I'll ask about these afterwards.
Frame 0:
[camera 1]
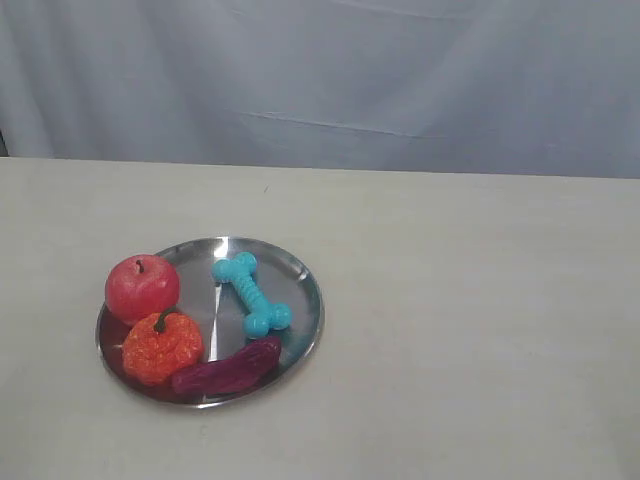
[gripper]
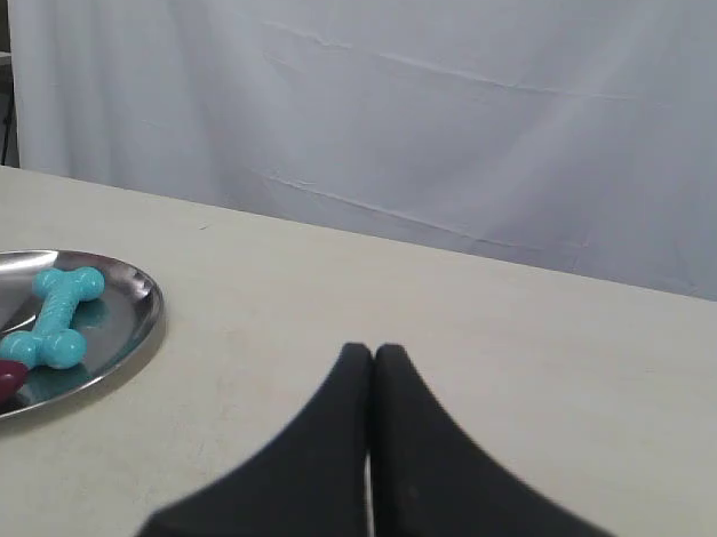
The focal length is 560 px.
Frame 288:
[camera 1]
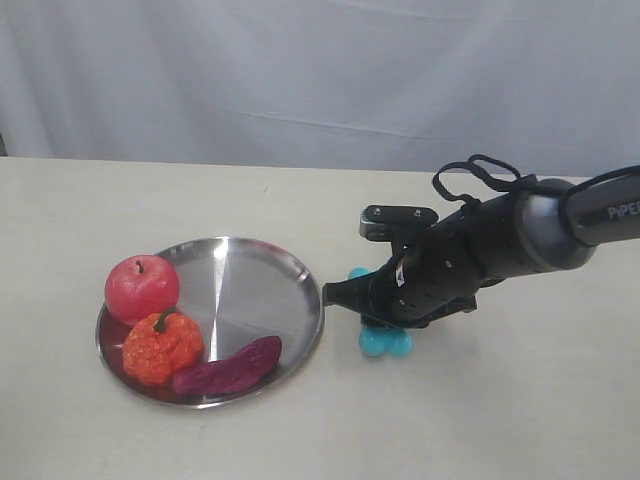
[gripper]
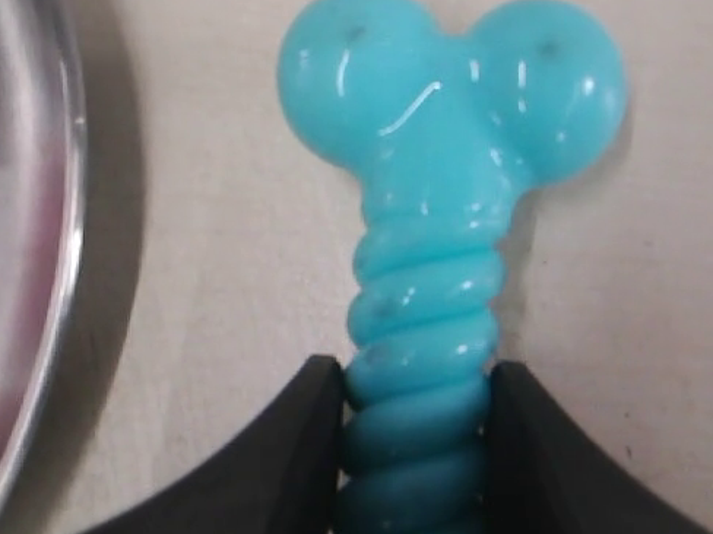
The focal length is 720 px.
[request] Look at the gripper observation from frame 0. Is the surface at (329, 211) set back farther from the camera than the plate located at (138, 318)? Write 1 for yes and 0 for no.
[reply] 1
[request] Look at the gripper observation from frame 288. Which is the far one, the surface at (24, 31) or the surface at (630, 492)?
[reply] surface at (24, 31)
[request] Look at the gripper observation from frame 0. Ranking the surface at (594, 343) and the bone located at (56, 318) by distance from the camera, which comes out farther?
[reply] surface at (594, 343)
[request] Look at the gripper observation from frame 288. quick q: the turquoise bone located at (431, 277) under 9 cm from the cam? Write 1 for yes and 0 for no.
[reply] 0
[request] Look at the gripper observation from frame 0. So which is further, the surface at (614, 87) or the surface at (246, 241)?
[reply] surface at (614, 87)
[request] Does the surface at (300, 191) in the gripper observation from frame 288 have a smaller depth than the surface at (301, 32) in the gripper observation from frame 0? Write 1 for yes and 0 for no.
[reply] 1
